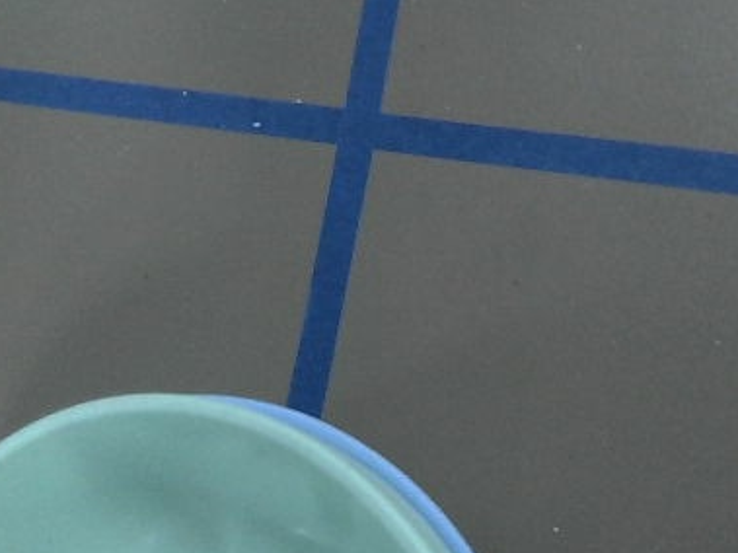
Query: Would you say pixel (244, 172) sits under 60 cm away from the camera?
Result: yes
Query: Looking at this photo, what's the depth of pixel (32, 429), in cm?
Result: Pixel (32, 429) sits about 19.1 cm away.
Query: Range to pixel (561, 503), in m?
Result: 0.213 m.
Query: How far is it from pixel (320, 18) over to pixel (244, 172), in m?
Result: It's about 0.047 m.
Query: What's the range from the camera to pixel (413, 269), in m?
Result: Pixel (413, 269) sits about 0.230 m away.
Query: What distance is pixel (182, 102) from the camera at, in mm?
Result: I'd estimate 254 mm.
